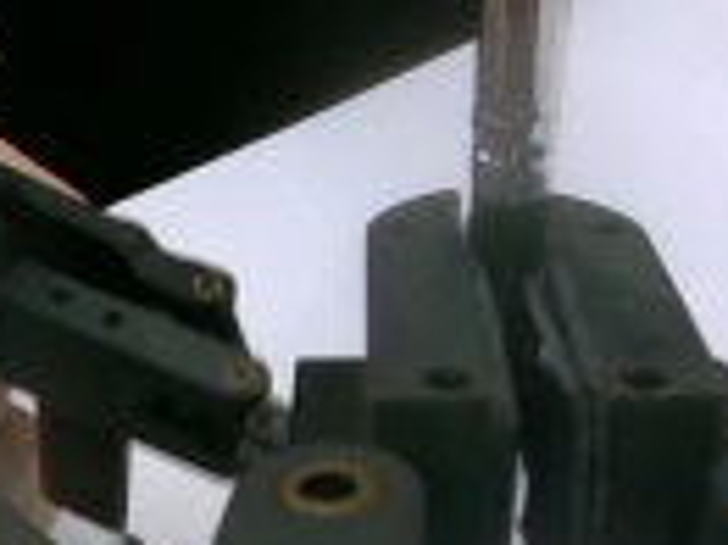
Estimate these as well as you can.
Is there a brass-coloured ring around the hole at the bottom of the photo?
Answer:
Yes, a brass-coloured ring surrounds that hole.
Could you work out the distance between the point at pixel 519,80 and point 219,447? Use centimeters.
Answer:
12.0 centimeters.
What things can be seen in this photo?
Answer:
In view are a dark gripper with two jaws, a see-through tube-like object at the jaws, a pale surface, a black area at the upper left and something skin-toned at the left edge.
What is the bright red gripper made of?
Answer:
The gripper isn't bright red; it is dark grey, and its material can't be told for certain.
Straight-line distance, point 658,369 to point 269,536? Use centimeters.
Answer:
2.8 centimeters.
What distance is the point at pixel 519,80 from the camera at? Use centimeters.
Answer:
8.6 centimeters.
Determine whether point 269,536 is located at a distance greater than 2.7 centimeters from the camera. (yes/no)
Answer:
Yes.
